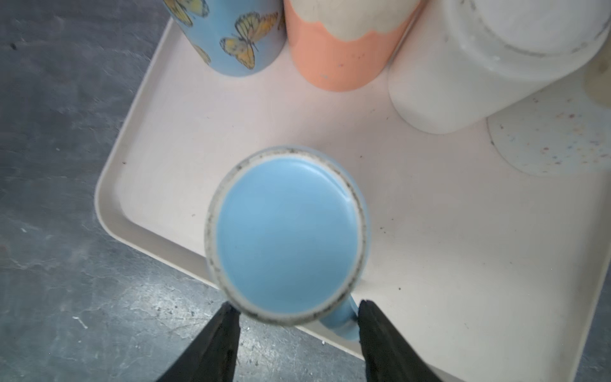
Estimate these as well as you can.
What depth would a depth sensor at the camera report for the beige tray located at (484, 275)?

about 6.5 inches

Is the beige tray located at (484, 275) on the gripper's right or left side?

right

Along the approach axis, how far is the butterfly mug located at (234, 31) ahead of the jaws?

about 4.1 inches

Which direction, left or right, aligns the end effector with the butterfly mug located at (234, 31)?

left

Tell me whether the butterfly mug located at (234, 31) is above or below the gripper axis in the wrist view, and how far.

4.4 inches up

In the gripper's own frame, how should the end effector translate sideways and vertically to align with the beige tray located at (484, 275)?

5.8 inches right, 1.7 inches down

